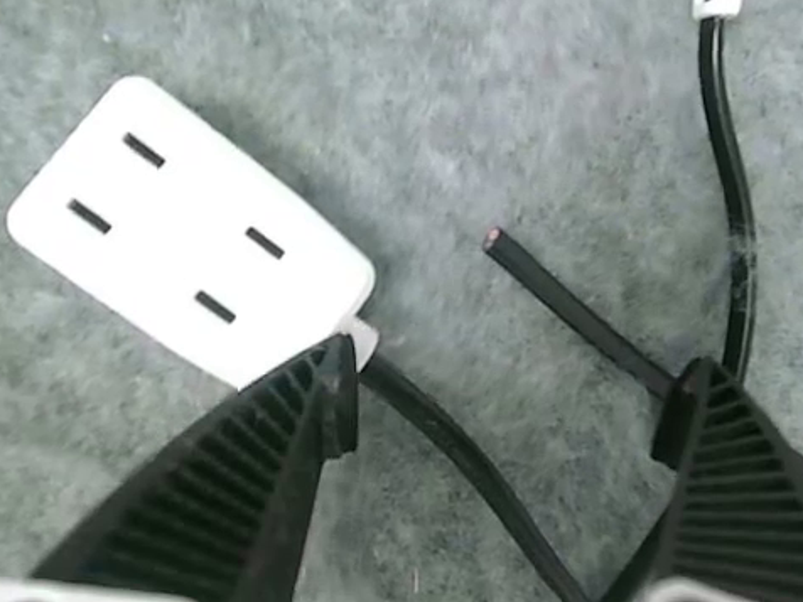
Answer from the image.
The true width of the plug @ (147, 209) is 2.9 cm.
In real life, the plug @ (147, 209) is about 4.7 cm long.
